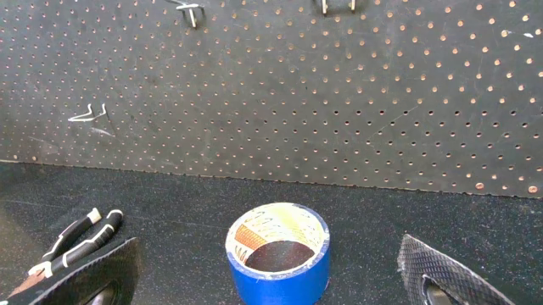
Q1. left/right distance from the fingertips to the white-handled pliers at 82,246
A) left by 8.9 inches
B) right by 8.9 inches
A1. A)

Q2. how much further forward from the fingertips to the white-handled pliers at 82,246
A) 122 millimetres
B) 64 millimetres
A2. A)

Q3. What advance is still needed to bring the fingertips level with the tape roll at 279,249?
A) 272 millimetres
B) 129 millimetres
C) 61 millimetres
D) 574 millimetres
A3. B)

